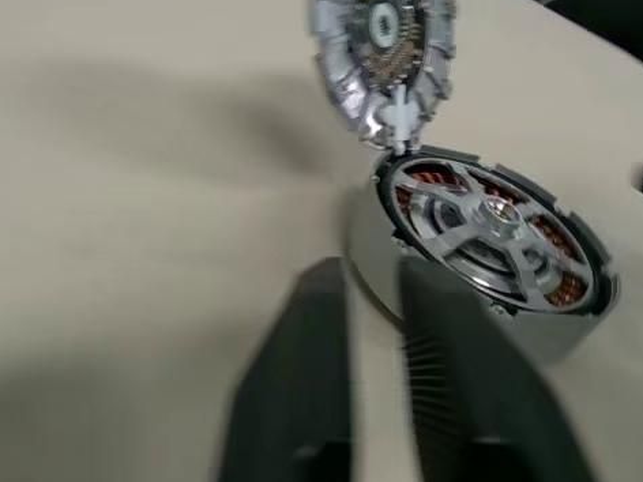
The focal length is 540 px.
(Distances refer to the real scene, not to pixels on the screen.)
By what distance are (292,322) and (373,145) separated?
0.423 feet

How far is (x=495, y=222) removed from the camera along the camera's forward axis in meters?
0.190

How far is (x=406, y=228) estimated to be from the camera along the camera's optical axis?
0.553 feet

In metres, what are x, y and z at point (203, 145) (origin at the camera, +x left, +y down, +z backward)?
(0.047, -0.039, -0.215)

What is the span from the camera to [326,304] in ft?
0.262

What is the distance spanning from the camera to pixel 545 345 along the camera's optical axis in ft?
0.551

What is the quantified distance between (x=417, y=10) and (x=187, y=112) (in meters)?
0.104

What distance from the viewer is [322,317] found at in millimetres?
77

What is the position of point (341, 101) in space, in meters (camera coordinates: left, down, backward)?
(-0.007, -0.046, -0.177)

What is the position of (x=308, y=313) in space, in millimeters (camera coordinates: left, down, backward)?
(2, 11, -78)

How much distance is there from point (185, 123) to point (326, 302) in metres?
0.163

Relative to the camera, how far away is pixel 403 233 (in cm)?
16.8

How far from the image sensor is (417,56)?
21.2 cm

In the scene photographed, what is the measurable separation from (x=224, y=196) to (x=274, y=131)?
0.057 m

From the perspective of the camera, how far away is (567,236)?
0.663 ft

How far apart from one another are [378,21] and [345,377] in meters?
0.161

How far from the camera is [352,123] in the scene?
181 mm
